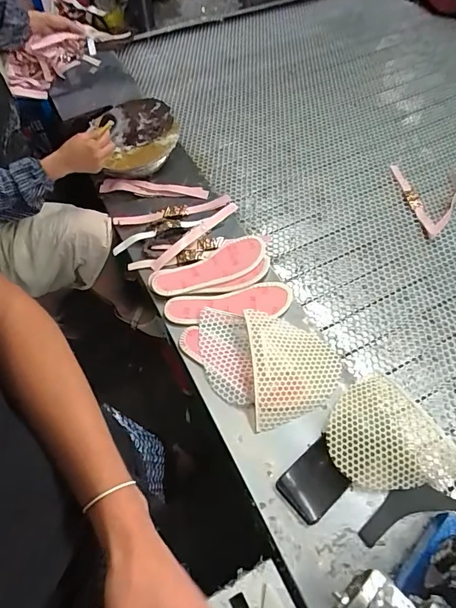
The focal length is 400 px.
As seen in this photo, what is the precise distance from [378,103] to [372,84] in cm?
9.3

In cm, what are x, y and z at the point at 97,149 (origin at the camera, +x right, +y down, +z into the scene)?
(-27.0, -32.1, 83.0)

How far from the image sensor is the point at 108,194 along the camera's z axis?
962 millimetres

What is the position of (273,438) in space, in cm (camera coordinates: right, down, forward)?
(7.4, 21.8, 64.7)

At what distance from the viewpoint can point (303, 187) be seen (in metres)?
1.004

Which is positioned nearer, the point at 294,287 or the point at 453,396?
the point at 453,396

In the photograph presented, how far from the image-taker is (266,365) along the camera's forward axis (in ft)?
2.218

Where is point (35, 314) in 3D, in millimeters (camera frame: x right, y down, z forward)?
(-174, 10, 363)

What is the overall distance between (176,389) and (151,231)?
714 millimetres

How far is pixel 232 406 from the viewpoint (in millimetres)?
679

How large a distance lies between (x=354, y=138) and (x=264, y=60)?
423 millimetres

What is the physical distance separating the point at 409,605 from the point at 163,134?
3.116 ft

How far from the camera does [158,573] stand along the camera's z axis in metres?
0.290

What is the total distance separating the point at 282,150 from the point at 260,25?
73.8 centimetres

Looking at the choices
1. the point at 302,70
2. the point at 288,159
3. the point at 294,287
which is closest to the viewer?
the point at 294,287

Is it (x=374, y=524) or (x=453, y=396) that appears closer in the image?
(x=374, y=524)

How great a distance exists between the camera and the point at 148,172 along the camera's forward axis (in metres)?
0.962

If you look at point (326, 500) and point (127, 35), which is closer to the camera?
point (326, 500)

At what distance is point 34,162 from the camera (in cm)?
81.5

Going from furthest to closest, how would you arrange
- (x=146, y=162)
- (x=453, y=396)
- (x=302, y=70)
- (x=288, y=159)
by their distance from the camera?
(x=302, y=70) > (x=288, y=159) > (x=146, y=162) > (x=453, y=396)

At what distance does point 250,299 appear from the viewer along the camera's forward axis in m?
0.783

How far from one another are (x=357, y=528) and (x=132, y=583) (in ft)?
1.344

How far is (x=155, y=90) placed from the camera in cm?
128.5
